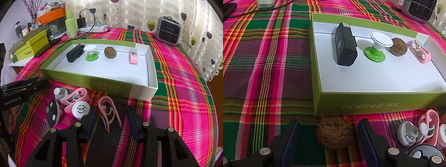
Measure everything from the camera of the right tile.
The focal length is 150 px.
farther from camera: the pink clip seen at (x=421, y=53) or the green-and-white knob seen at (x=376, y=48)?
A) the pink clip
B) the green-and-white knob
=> A)
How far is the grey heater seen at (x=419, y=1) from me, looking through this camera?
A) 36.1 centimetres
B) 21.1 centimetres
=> A)
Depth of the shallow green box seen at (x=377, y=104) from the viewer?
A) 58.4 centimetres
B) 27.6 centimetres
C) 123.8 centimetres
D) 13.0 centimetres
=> D)
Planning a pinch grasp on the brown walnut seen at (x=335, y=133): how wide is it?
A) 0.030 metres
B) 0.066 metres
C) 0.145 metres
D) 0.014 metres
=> A)
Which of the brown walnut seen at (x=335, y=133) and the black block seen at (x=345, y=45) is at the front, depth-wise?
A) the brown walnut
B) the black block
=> A)
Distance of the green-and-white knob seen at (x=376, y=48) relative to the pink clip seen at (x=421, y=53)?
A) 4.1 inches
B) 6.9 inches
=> A)
